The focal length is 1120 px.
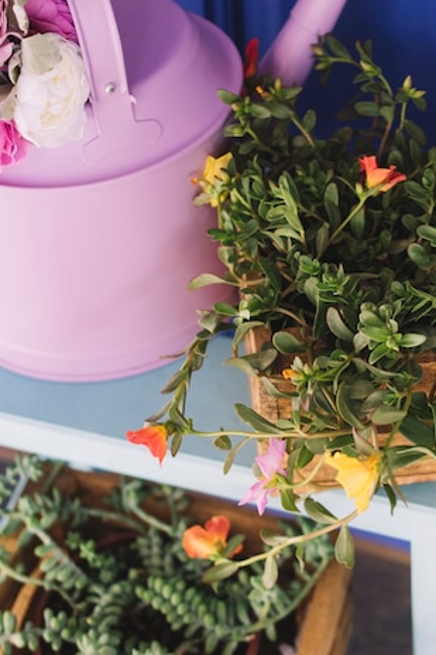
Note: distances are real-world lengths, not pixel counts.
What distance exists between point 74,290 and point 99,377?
99mm

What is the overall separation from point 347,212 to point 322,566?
37 cm

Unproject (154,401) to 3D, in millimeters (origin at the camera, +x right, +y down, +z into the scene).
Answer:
(-51, 60, 906)

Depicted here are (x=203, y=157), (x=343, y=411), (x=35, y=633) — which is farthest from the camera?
(x=35, y=633)

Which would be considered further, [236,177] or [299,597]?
[299,597]

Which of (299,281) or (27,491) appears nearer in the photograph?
(299,281)

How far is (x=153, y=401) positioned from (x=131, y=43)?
0.28 metres

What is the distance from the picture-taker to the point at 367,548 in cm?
164

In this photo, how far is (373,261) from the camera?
0.81 meters

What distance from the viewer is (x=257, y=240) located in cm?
79

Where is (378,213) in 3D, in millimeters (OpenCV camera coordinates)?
(116, -82, 809)

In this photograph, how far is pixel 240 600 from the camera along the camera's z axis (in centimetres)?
105

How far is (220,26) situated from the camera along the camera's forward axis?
1019 millimetres

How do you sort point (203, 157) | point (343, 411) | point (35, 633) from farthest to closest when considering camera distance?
1. point (35, 633)
2. point (203, 157)
3. point (343, 411)

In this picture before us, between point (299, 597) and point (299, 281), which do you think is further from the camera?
point (299, 597)

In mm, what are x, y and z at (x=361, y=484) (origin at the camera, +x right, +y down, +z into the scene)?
(90, 98, 698)

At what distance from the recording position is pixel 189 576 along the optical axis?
1.11 metres

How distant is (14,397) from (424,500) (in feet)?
1.11

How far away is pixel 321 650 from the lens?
3.36ft

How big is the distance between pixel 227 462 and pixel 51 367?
214 mm

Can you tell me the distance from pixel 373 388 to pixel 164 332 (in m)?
0.24

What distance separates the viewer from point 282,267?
804mm

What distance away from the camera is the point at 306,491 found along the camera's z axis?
2.73 ft
